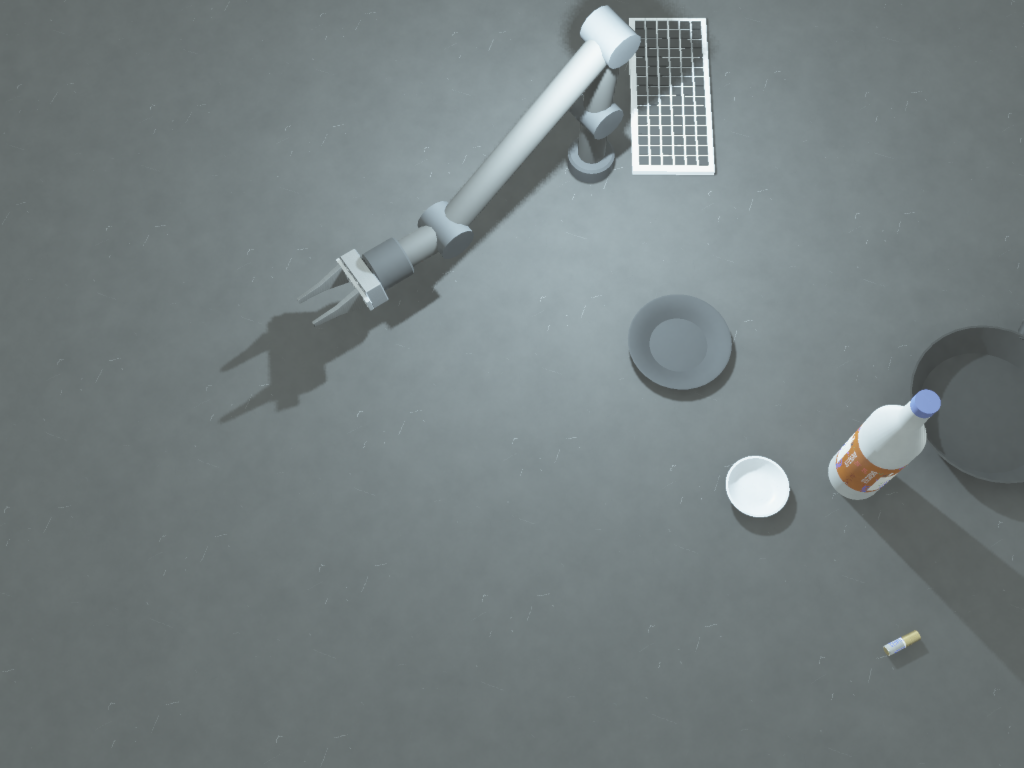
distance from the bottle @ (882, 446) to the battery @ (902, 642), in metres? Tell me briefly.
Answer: A string stretched from the bottle @ (882, 446) to the battery @ (902, 642) would measure 0.29 meters.
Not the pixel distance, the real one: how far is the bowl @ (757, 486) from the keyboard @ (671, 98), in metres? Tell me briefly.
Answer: The segment joining the bowl @ (757, 486) and the keyboard @ (671, 98) has a length of 0.66 meters.
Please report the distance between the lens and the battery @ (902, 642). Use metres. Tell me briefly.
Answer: Relative to the camera, the battery @ (902, 642) sits at a depth of 1.46 meters.
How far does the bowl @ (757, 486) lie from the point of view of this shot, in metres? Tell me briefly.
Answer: Measured from the camera, the bowl @ (757, 486) is 1.55 meters away.
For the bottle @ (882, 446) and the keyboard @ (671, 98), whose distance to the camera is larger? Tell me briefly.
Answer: Of the bottle @ (882, 446) and the keyboard @ (671, 98), the camera is farther from the keyboard.
